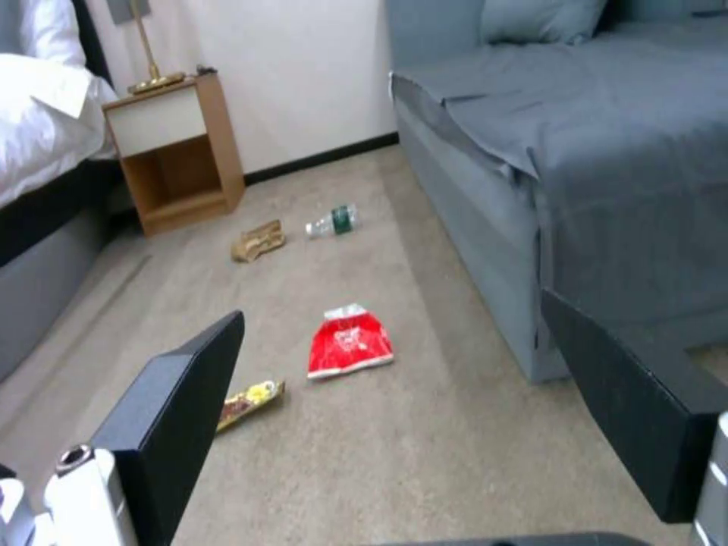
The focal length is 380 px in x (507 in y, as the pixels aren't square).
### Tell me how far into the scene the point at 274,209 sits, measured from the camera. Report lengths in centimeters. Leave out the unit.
156.0

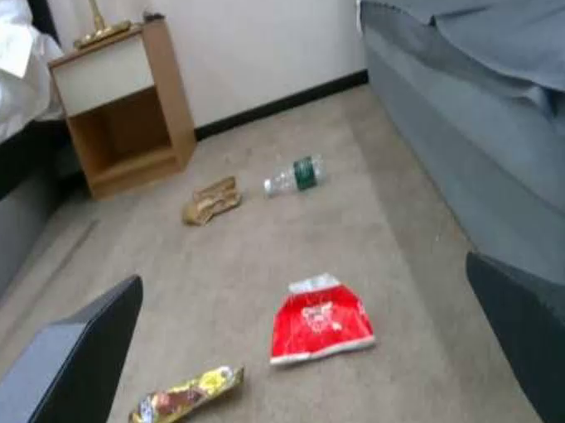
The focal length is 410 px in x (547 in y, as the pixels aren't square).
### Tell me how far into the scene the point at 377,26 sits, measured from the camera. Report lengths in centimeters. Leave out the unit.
115.6

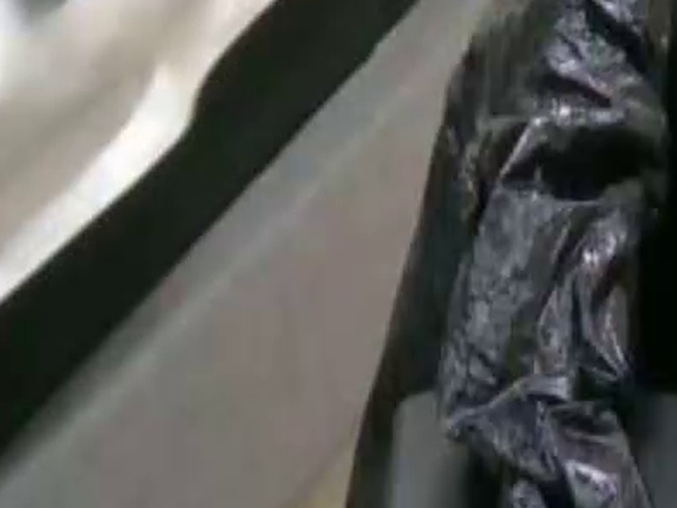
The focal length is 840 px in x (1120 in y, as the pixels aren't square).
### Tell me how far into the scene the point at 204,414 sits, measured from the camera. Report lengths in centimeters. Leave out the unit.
49.6

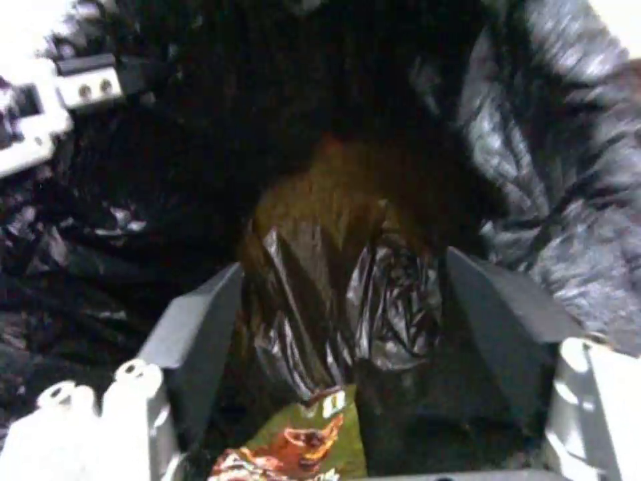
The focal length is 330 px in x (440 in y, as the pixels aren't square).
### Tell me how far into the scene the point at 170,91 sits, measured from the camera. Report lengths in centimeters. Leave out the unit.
23.0

